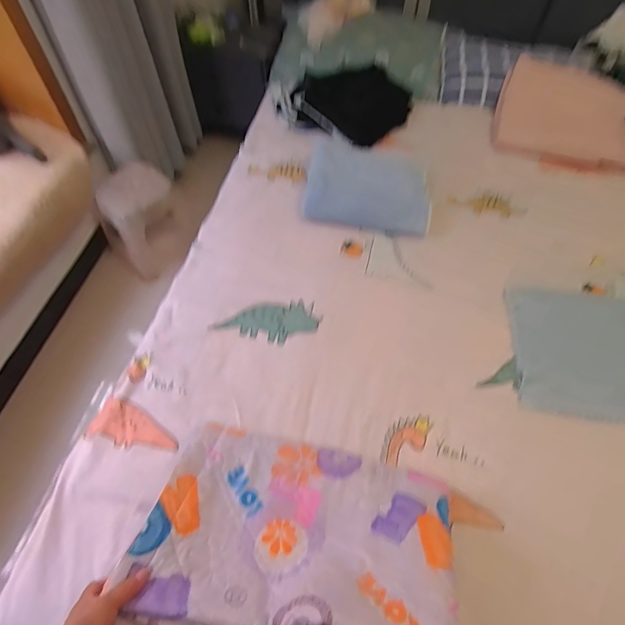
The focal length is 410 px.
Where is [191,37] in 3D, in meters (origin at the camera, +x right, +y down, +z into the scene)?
(-0.565, -1.287, 1.934)

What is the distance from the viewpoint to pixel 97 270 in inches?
72.83

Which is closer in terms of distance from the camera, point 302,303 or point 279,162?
point 302,303

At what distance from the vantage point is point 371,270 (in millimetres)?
1134

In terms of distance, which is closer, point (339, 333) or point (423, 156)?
point (339, 333)

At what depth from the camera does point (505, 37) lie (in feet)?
6.035

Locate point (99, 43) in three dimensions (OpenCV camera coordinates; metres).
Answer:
(-0.799, -1.009, 1.551)

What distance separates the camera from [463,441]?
0.869 metres

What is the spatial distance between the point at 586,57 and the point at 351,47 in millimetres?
971

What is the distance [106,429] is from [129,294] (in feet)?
3.568

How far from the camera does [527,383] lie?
0.938 metres

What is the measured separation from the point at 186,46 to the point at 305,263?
1.493 meters

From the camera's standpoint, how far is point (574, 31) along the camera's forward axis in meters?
1.797

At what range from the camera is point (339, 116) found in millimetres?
1486

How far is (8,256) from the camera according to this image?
1322 millimetres

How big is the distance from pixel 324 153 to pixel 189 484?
1.019 m

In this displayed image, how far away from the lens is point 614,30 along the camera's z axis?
67.41 inches

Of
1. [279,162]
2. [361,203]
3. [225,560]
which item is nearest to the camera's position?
[225,560]

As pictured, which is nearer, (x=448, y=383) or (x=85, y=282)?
(x=448, y=383)

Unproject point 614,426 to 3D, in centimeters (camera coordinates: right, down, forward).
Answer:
(64.9, 24.5, 89.0)

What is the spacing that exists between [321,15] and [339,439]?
174.1 centimetres

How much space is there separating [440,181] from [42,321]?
1537 millimetres

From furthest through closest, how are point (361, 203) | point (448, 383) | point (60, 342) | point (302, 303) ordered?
point (60, 342), point (361, 203), point (302, 303), point (448, 383)
